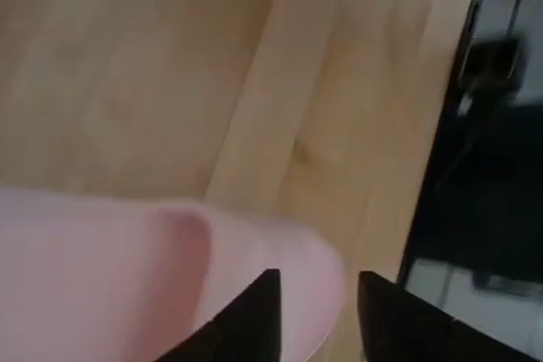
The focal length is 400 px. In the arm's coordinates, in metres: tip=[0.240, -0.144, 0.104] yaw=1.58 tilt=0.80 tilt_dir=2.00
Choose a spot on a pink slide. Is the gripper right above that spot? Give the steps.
Pink slide: pixel (45, 280)
Going straight down, the gripper lands at: (148, 255)
Error right in the picture ≈ -0.050 m
Error up in the picture ≈ -0.001 m
Picture right, in the arm's axes = (cos(yaw), sin(yaw)) = (cos(1.58), sin(1.58)) = (-0.009, 1.000)
Picture up, in the arm's axes = (-sin(yaw), cos(yaw)) = (-1.000, -0.009)
Move = error right × picture right + error up × picture up = -0.050 × (-0.009, 1.000) + (-0.001) × (-1.000, -0.009) = (0.001, -0.050) m
Goal = tip + move = (0.240, -0.144) + (0.001, -0.050) = (0.241, -0.194) m
Distance to move = √(0.001² + (-0.050)²) = 0.050 m
Lined up (within 0.02 m)? 0.050 ≥ 0.02, so no
